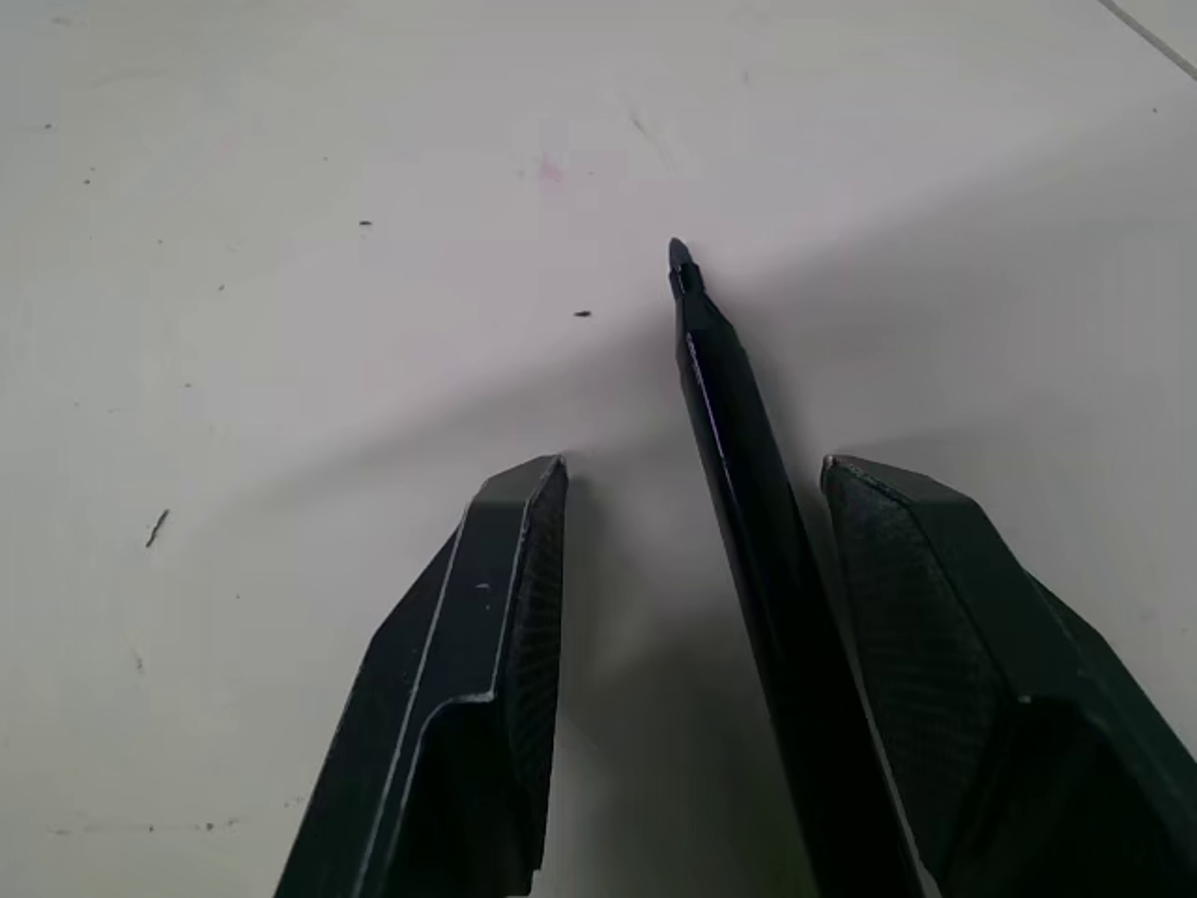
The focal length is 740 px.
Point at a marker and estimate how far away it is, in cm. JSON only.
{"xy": [719, 375], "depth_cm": 10.6}
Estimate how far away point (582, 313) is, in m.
0.121
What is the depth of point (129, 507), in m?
0.110
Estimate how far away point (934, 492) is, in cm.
7.9
